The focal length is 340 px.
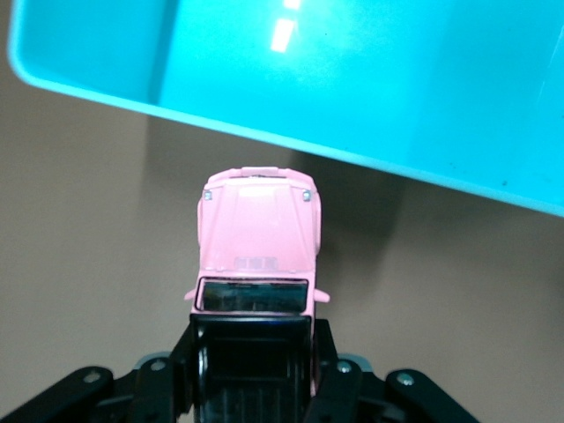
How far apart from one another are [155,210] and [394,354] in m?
0.206

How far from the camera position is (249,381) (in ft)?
0.400

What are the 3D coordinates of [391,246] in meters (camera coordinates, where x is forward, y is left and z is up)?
(0.241, -0.076, -0.024)

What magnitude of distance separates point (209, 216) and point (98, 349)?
0.682ft

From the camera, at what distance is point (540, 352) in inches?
9.24

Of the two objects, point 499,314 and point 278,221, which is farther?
point 499,314

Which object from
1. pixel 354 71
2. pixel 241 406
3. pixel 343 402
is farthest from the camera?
pixel 354 71

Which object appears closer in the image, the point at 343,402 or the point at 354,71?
the point at 343,402

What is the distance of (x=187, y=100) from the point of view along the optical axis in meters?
0.237

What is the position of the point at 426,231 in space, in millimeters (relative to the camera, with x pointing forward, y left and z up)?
(237, -99, -13)

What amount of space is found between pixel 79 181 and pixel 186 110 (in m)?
0.105

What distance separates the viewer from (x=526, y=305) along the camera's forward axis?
0.766 ft

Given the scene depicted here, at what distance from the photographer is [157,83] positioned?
23.2cm

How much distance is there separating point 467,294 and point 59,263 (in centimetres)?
30.9

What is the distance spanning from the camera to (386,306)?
0.244 meters

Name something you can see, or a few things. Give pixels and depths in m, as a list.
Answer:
- jeep (260, 233): 0.137 m

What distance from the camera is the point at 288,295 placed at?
128 mm

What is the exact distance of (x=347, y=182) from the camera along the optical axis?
0.791 feet
